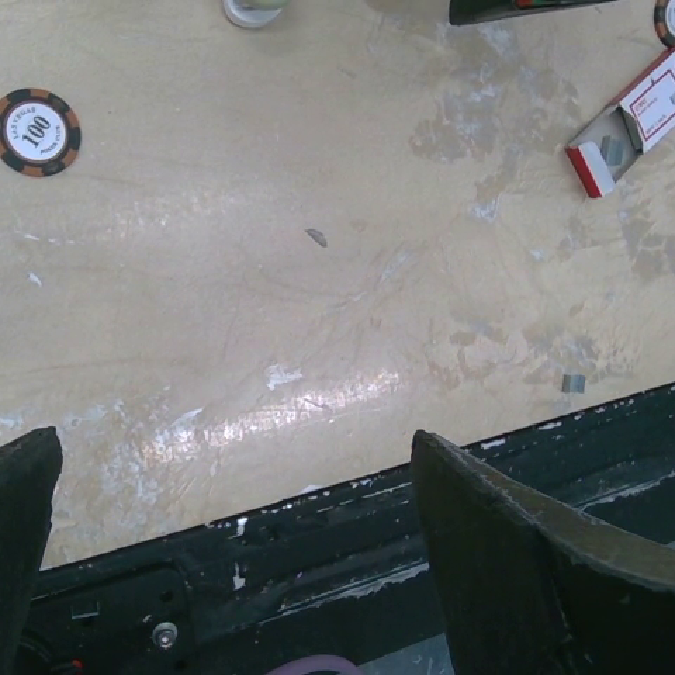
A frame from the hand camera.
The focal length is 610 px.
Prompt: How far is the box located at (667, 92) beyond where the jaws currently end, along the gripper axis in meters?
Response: 0.297 meters.

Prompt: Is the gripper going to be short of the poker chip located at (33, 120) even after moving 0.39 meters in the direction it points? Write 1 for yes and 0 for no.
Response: 0

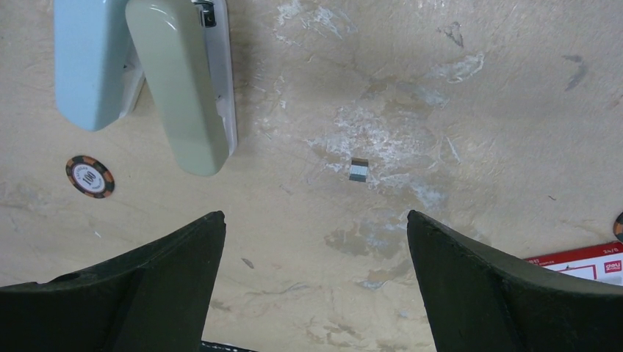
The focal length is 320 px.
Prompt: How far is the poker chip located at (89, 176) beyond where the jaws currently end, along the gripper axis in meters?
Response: 0.099 meters.

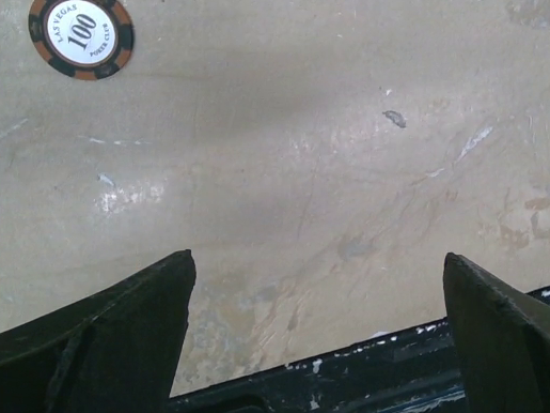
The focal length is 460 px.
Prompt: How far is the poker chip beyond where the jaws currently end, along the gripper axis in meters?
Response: 0.098 meters.

